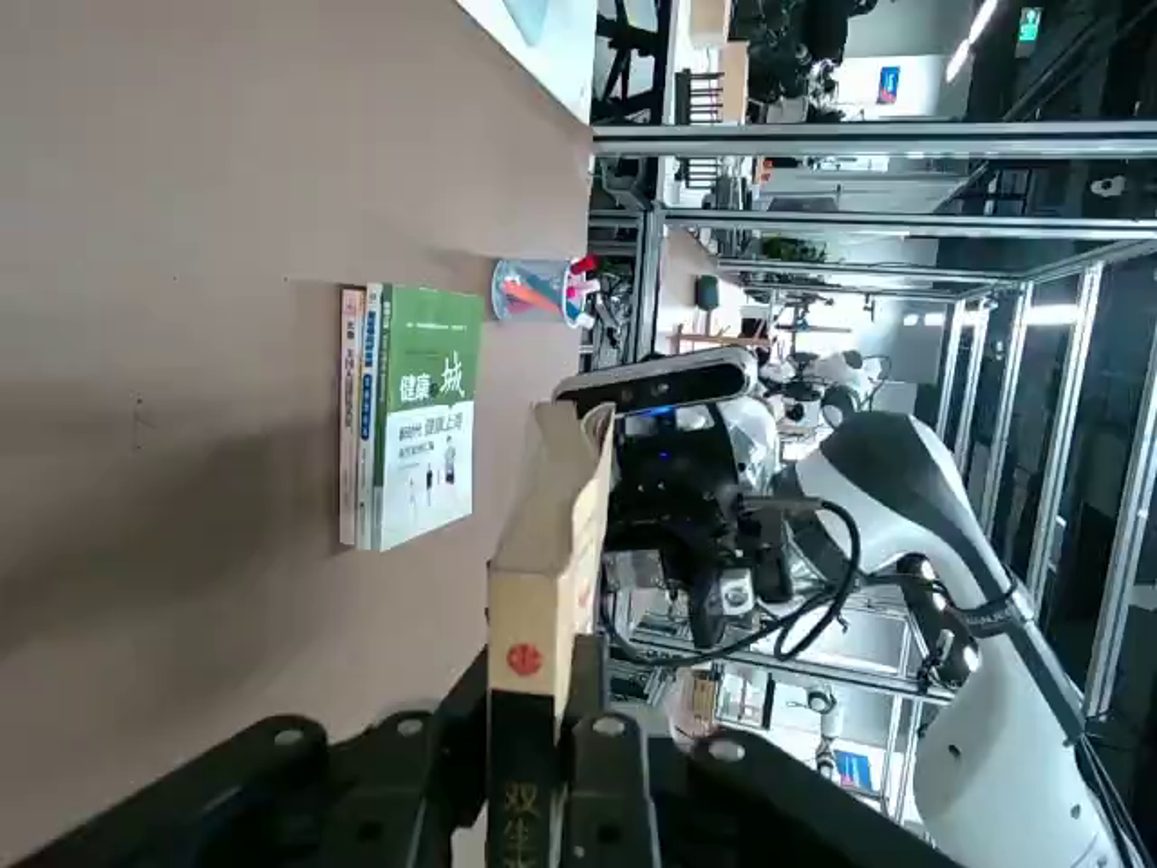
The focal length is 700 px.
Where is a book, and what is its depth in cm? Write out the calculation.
Location: (431, 330)
Edges: (416, 535), (435, 290)
Apparent size = sqrt((435 - 416)^2 + (535 - 290)^2) = 246 px
Real size ≈ 23.6 cm
Depth = focal length * real size / apparent size = 700 * 23.6 / 246 = 67.2 cm
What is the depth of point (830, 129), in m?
1.036
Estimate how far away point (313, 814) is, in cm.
9.2
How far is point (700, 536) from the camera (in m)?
0.388
